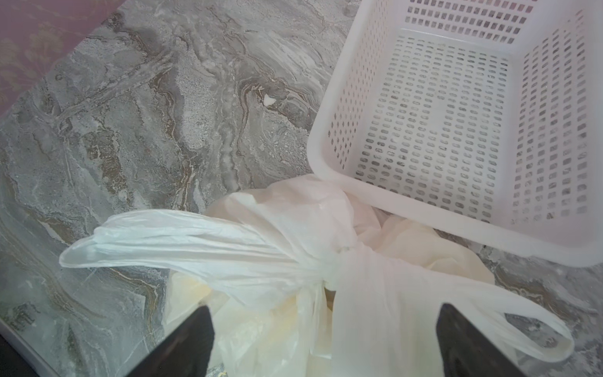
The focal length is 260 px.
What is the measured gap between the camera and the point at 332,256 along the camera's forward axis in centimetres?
17.3

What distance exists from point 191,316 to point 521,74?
471mm

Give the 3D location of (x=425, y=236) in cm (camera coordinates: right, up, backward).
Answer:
(10.1, -3.6, -20.6)

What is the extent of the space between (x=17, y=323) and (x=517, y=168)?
617 mm

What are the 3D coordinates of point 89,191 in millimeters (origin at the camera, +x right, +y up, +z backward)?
(-292, -1, -390)

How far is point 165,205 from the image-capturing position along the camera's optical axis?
1.210 feet

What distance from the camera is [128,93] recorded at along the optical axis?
1.443 feet

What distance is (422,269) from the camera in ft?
0.572

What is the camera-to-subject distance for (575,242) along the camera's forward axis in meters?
0.198

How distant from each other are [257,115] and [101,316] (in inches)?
11.76

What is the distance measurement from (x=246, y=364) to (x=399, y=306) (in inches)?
4.06

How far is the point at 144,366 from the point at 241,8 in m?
0.541

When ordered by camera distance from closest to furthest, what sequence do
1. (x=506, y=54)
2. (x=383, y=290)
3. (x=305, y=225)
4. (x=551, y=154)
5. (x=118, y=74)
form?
(x=383, y=290)
(x=305, y=225)
(x=551, y=154)
(x=506, y=54)
(x=118, y=74)

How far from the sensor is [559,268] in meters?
0.276

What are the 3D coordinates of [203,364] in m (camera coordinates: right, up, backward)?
(-0.032, -0.055, -0.094)

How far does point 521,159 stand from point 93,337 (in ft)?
1.759

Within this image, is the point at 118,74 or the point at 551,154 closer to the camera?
the point at 551,154

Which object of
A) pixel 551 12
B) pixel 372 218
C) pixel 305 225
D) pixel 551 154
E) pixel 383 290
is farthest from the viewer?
pixel 551 12

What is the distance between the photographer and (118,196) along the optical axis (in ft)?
1.252

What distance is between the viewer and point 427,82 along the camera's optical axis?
366mm

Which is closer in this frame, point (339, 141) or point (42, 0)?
point (339, 141)

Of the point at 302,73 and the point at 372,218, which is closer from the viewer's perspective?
the point at 372,218

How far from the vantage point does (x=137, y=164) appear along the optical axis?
395mm
